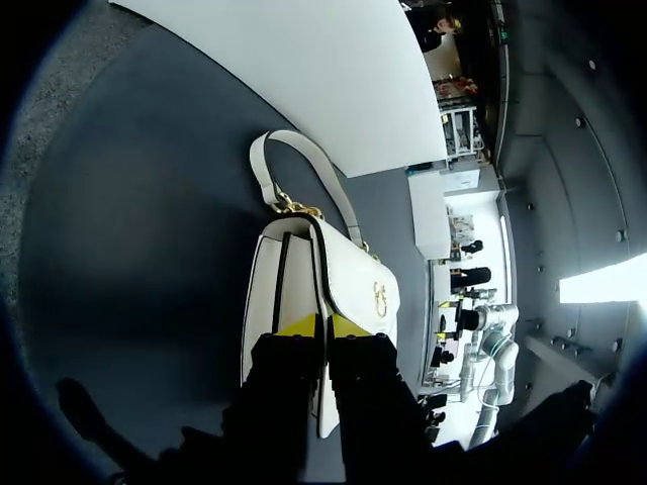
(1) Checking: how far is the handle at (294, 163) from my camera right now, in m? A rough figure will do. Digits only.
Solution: 0.21
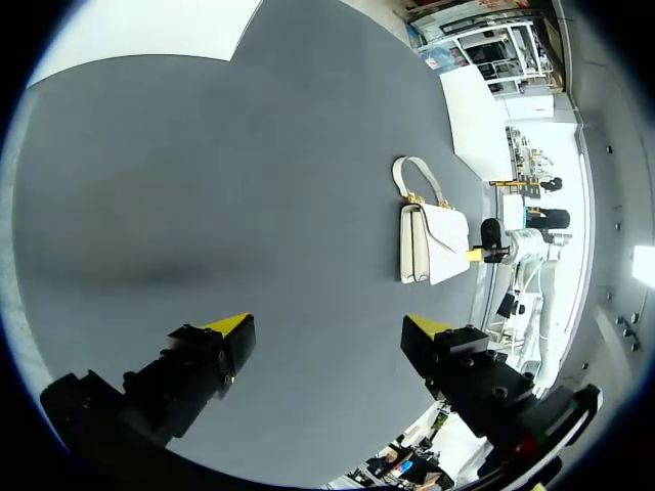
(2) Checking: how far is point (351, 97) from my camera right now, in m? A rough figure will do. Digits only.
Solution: 0.28
